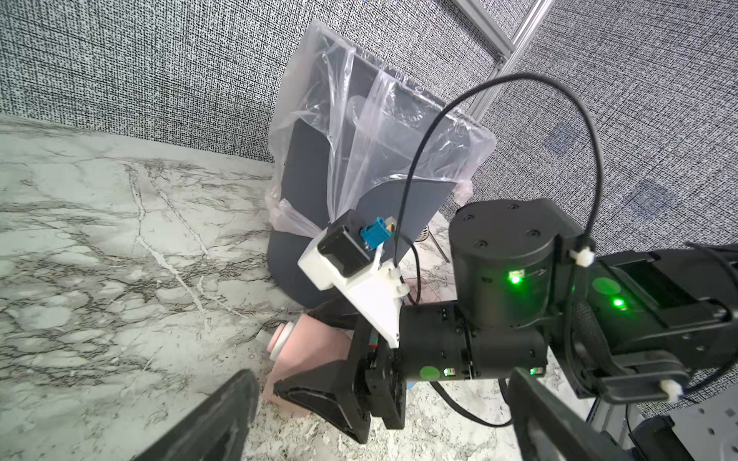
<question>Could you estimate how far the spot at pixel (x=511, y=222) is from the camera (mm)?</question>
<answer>148 mm</answer>
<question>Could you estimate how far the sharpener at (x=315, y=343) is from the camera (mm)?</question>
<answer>235 mm</answer>
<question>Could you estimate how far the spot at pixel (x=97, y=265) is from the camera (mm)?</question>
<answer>265 mm</answer>
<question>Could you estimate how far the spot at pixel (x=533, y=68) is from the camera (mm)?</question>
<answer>703 mm</answer>
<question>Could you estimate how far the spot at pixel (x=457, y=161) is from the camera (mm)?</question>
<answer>240 mm</answer>
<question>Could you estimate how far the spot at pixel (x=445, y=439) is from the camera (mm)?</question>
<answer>311 mm</answer>
